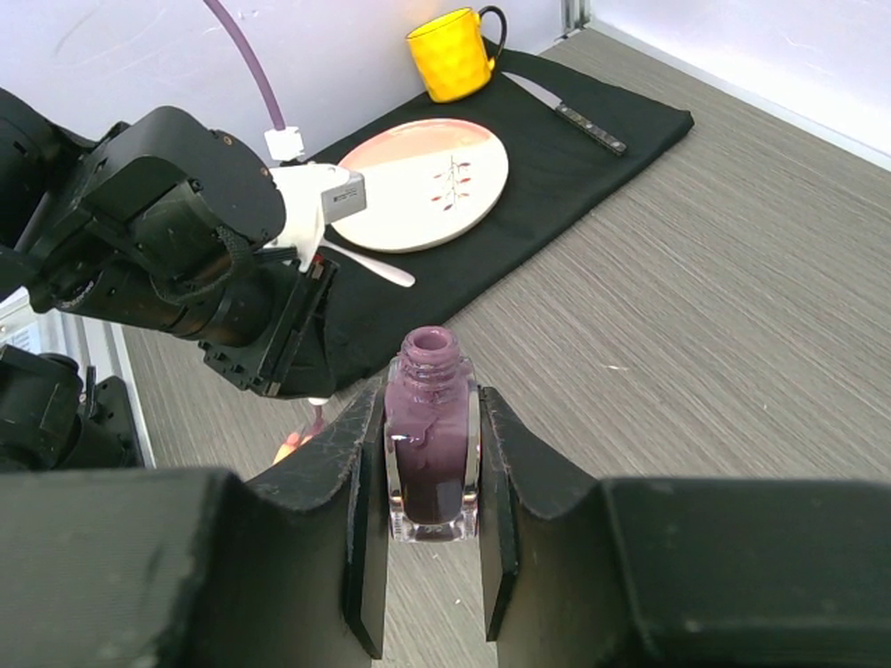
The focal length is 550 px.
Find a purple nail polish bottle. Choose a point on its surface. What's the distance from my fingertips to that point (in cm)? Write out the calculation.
Where the fingertips would meet: pixel (437, 399), depth ≈ 14.9 cm
Purple nail polish bottle: pixel (432, 400), depth ≈ 11.7 cm
Ahead = object depth - fingertip depth = 11.7 - 14.9 = -3.2 cm
Right of the fingertips ≈ -0.1 cm
Down from the fingertips ≈ -0.4 cm
Straight-line distance = sqrt(ahead^2 + right^2 + down^2) = sqrt((-3.2)^2 + (-0.1)^2 + (-0.4)^2) = 3.2 cm
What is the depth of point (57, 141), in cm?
25.4
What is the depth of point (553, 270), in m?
0.510
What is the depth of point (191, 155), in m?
0.229
